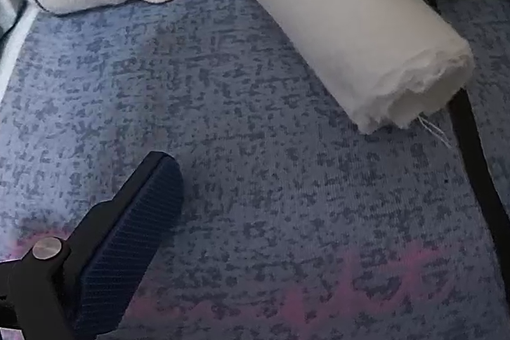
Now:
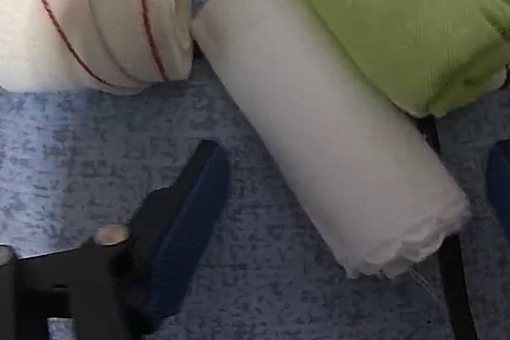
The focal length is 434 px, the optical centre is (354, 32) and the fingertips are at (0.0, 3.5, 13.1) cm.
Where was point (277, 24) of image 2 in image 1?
out of view
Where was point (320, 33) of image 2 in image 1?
out of view
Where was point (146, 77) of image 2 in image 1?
out of view
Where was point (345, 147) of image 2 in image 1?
[347, 0]
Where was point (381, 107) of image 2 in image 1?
out of view
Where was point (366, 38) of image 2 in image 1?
out of view
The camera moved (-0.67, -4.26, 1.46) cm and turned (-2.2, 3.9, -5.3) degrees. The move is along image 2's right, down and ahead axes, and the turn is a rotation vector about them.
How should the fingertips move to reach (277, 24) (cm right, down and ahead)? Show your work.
In image 1: out of view, so can't triangulate
Estimated depth ≈ 12.5 cm
Right of the camera = (x − centre x) × depth ÷ focal length = (277 − 354) × 12.5 ÷ 434 = -2.2 cm
Down from the camera = (y − centre y) × depth ÷ focal length = (24 − 32) × 12.5 ÷ 434 = -0.2 cm
Offset = (right, down, depth) − fingertips = (-2.2, -0.2, 12.5) − (0.0, 3.5, 13.1) = (-2.2, -3.7, -0.6) cm
Would closing now pinch that exact spot? no
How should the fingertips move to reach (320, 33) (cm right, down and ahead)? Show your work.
In image 1: out of view, so can't triangulate
Estimated depth ≈ 12.4 cm
Right of the camera = (x − centre x) × depth ÷ focal length = (320 − 354) × 12.4 ÷ 434 = -1.0 cm
Down from the camera = (y − centre y) × depth ÷ focal length = (33 − 32) × 12.4 ÷ 434 = 0.0 cm
Offset = (right, down, depth) − fingertips = (-1.0, 0.0, 12.4) − (0.0, 3.5, 13.1) = (-1.0, -3.5, -0.7) cm
Would closing now pinch that exact spot? no
